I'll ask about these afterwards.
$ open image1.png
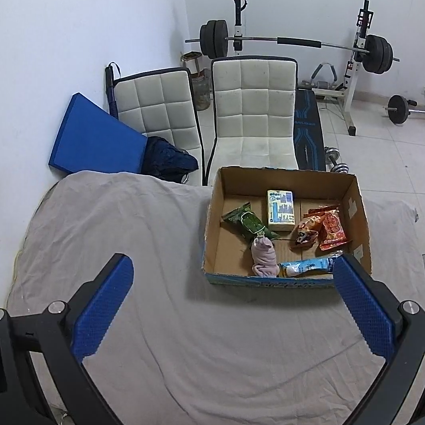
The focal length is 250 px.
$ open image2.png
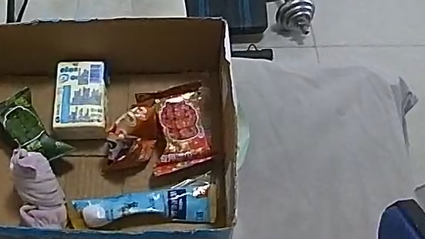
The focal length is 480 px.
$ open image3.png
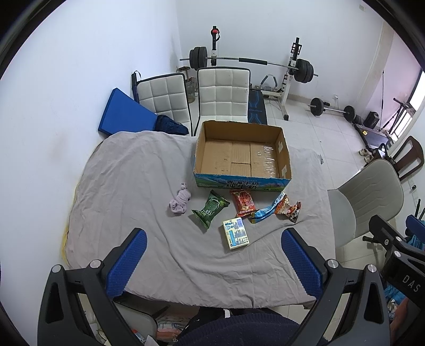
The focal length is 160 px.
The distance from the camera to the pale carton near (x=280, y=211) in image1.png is 0.566 m.
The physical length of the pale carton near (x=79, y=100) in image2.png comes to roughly 0.100 m.
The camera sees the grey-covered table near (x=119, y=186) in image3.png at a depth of 0.618 m.
